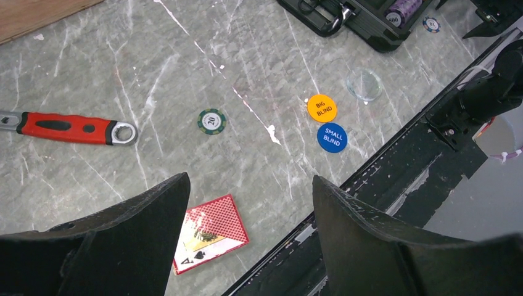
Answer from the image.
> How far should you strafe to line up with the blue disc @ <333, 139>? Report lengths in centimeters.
right by 12 cm
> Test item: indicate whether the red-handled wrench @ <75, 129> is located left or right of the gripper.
left
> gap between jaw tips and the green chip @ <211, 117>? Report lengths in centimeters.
25 cm
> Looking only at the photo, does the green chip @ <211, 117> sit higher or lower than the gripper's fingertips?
higher
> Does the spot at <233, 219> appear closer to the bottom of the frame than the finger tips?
yes
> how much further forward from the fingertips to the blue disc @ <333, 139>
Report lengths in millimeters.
192 mm
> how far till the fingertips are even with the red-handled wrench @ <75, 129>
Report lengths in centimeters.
15 cm
